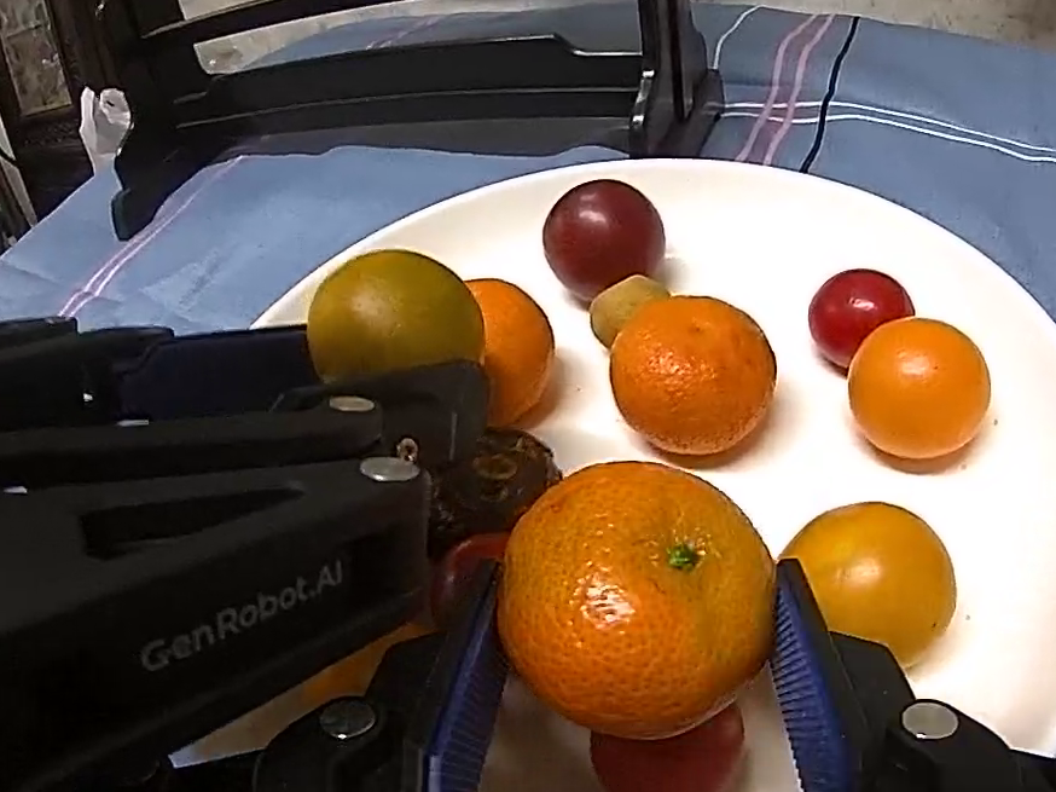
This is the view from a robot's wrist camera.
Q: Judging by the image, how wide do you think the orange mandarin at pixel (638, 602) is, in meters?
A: ~0.040 meters
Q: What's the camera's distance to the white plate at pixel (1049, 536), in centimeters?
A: ~15.8 centimeters
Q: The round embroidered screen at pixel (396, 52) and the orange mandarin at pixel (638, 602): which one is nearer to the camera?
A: the orange mandarin
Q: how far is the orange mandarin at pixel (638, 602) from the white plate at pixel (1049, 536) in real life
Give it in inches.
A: ~4.6 inches
